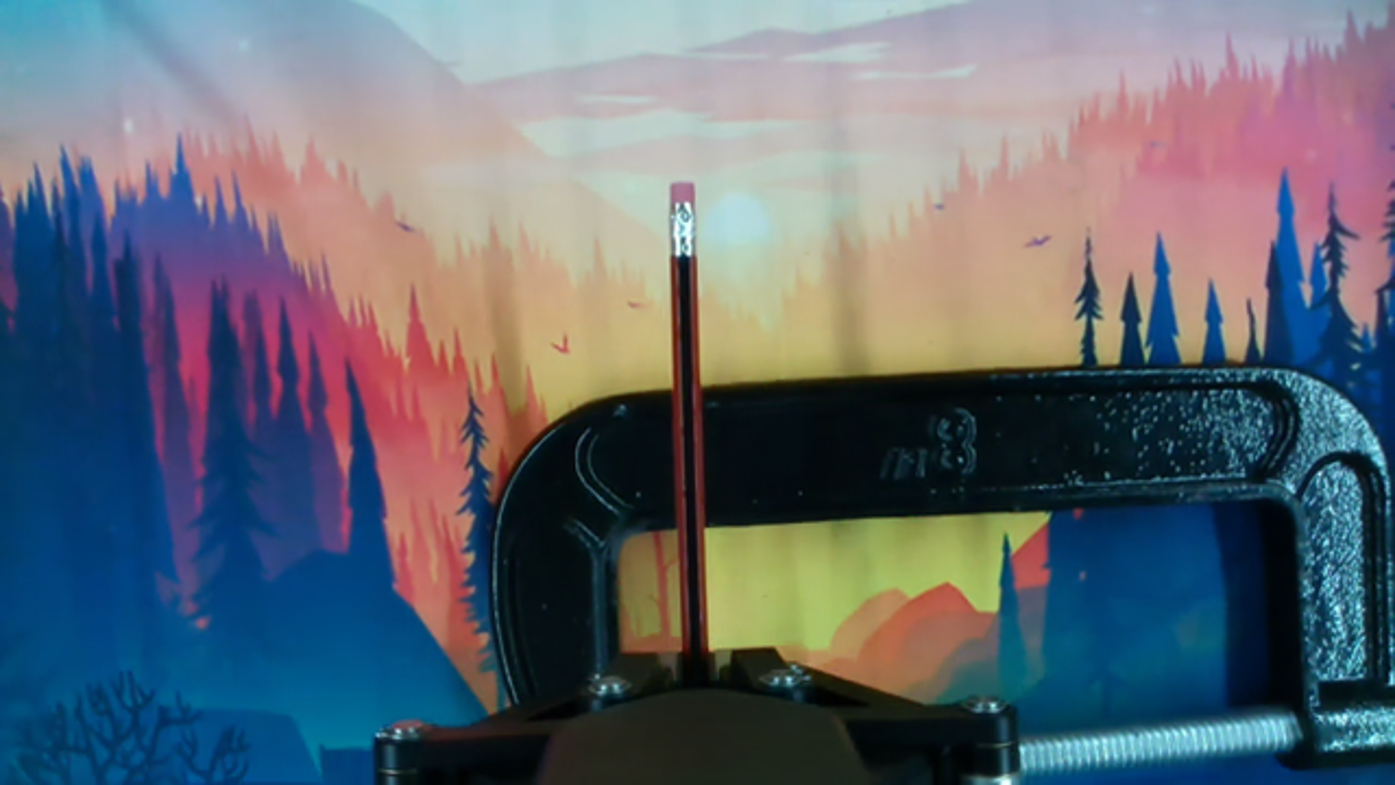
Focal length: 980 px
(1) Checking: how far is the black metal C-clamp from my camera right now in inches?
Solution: 13 inches
